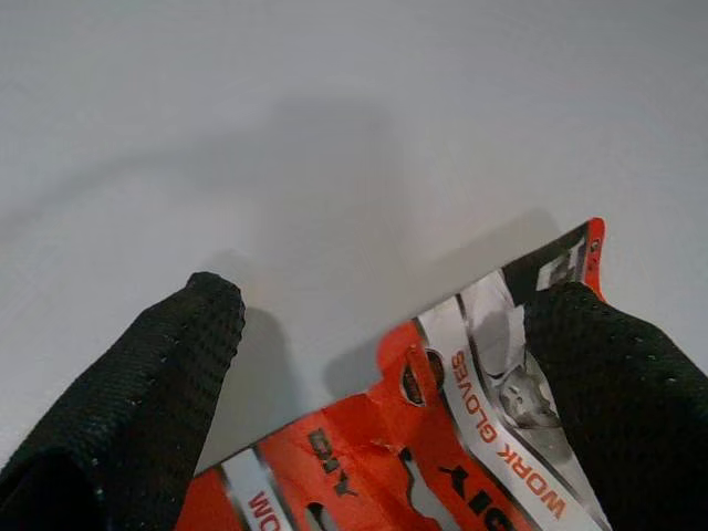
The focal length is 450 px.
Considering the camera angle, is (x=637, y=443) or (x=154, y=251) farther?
(x=154, y=251)

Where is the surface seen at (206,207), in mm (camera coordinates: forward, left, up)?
(126, 41, 15)

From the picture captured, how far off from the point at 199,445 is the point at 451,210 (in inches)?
3.99

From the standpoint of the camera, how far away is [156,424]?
62 millimetres

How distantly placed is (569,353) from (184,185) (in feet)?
0.351

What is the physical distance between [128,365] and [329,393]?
0.052 m

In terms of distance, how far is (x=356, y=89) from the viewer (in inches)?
6.65

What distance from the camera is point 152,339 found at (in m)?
0.068

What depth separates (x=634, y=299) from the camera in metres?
0.139

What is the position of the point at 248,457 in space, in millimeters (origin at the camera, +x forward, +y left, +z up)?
(94, 22, -41)

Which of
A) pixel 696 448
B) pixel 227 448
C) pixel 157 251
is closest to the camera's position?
pixel 696 448

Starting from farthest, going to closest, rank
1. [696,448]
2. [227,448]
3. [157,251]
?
[157,251] > [227,448] > [696,448]

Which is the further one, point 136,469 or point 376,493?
point 376,493

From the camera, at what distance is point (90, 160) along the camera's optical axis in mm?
126

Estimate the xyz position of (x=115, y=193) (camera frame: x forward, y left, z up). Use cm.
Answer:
(12.2, 6.5, 1.9)

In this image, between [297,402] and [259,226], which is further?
[259,226]

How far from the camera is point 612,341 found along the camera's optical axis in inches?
2.89

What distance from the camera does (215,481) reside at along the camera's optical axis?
0.090 metres

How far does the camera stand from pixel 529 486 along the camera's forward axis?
4.03 inches

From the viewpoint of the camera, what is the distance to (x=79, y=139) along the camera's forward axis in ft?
0.425

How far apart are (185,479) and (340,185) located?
3.69 inches
